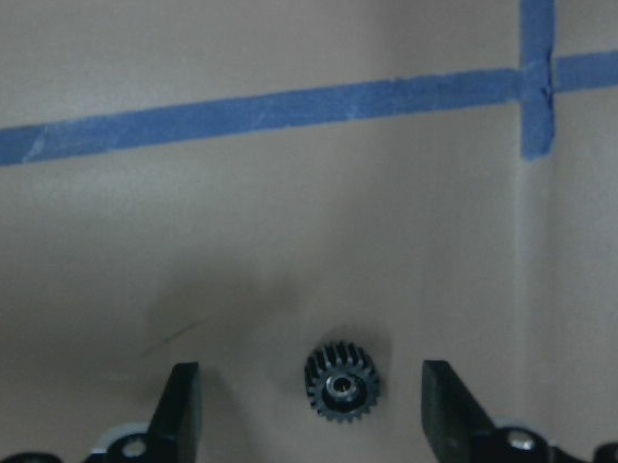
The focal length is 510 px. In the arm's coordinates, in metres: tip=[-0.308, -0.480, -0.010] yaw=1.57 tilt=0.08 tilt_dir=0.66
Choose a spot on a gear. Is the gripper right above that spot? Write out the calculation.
Gear: pixel (341, 375)
Going straight down, the gripper lands at: (309, 384)
Error right in the image ≈ 0.009 m
Error up in the image ≈ 0.006 m
Image right, in the arm's axes = (cos(yaw), sin(yaw)) = (cos(1.57), sin(1.57)) = (0.001, 1.000)
Image up, in the arm's axes = (-sin(yaw), cos(yaw)) = (-1.000, 0.001)
Move = error right × image right + error up × image up = 0.009 × (0.001, 1.000) + 0.006 × (-1.000, 0.001) = (-0.006, 0.009) m
Goal = tip + move = (-0.308, -0.480) + (-0.006, 0.009) = (-0.314, -0.471) m
Distance to move = √((-0.006)² + 0.009²) = 0.011 m
Lined up (within 0.02 m)? 0.011 < 0.02, so yes
